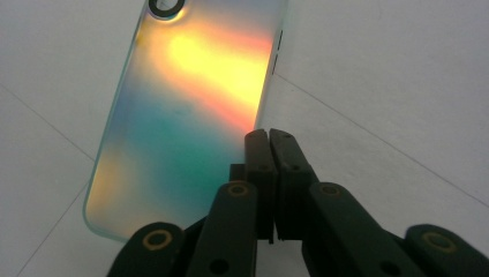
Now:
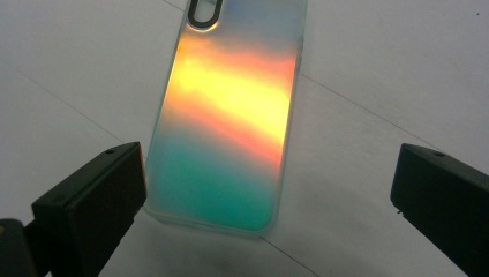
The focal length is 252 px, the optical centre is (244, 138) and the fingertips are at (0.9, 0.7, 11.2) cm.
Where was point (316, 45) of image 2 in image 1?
[298, 40]
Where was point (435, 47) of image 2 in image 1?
[444, 46]
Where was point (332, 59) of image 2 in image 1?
[316, 57]
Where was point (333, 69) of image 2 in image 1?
[316, 70]
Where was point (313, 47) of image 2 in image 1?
[294, 44]
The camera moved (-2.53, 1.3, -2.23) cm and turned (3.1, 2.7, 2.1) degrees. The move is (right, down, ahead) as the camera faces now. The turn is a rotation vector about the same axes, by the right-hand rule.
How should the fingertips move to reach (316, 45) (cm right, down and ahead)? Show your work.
Match in image 1: (298, 40)
Lens distortion: small
Without the rotation = (298, 40) rotated by (-3.1, -2.7, -2.1) degrees = (282, 55)
Shift in x = 282 − 316 = -34 px
Pixels from centre = 282 − 244 = 38 px
Depth = (focal length × move right − pixels from centre × move ahead) ÷ shift = (252 × (-2.53) − 38 × (-2.23)) ÷ (-34) = (-637.56 − (-84.74)) ÷ (-34) = -552.82 ÷ (-34) = 16.3 cm
Right of the camera = (x − centre x) × depth ÷ focal length = (316 − 244) × 16.3 ÷ 252 = 4.7 cm
Down from the camera = (y − centre y) × depth ÷ focal length = (45 − 138) × 16.3 ÷ 252 = -6.0 cm
From the fingertips = (right, down, depth) − fingertips = (4.7, -6.0, 16.3) − (0.9, 0.7, 11.2) = (3.8, -6.7, 5.1) cm
Between the fingers? no
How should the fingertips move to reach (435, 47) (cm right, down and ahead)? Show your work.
Match in image 1: (444, 46)
Lens distortion: small
Without the rotation = (444, 46) rotated by (-3.1, -2.7, -2.1) degrees = (419, 57)
Shift in x = 419 − 435 = -16 px
Pixels from centre = 419 − 244 = 175 px
Depth = (focal length × move right − pixels from centre × move ahead) ÷ shift = (252 × (-2.53) − 175 × (-2.23)) ÷ (-16) = (-637.56 − (-390.25)) ÷ (-16) = -247.31 ÷ (-16) = 15.5 cm
Right of the camera ≈ 11.9 cm
Down from the camera ≈ -5.6 cm
From the fingertips = (right, down, depth) − fingertips = (11.9, -5.6, 15.5) − (0.9, 0.7, 11.2) = (11.0, -6.3, 4.3) cm
Between the fingers? no
